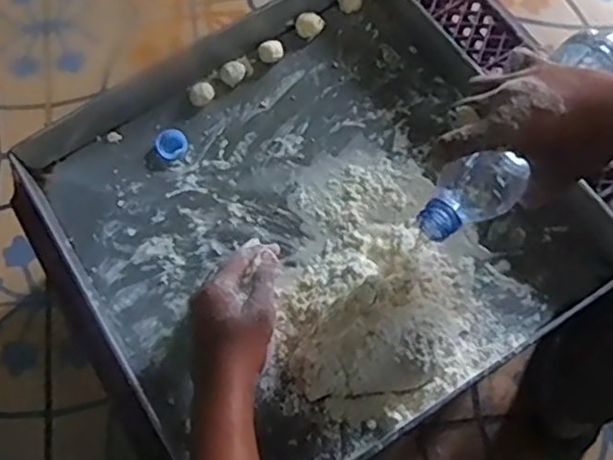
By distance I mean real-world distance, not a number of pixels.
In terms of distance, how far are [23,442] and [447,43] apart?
2.362ft

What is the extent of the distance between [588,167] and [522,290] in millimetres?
198

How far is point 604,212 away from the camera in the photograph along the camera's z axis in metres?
0.628

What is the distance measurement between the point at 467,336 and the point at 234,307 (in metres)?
0.231

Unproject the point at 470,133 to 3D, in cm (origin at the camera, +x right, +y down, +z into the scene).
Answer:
(12.5, -7.3, 50.7)

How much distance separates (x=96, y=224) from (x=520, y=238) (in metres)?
0.441

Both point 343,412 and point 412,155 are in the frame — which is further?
point 412,155

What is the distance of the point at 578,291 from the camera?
2.116 feet

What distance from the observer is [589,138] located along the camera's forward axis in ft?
1.553

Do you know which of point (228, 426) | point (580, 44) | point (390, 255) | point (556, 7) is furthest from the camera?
point (556, 7)

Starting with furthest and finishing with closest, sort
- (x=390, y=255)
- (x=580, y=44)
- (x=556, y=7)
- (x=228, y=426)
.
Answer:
(x=556, y=7) → (x=390, y=255) → (x=580, y=44) → (x=228, y=426)

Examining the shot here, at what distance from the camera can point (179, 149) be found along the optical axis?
72.0cm

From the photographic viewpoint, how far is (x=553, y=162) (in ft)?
1.613

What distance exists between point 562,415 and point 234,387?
0.493m

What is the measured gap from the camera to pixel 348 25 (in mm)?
779

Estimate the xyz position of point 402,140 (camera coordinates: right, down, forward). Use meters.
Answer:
(0.104, -0.098, 0.720)

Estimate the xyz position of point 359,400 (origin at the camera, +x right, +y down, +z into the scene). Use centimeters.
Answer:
(4.9, 15.8, 60.5)

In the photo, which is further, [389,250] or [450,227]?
[389,250]

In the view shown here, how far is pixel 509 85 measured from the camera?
0.506 metres

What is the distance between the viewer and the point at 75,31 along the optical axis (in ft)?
3.811

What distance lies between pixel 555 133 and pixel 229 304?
28.7cm

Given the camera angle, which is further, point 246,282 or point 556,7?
point 556,7

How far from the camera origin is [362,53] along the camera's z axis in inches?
30.14
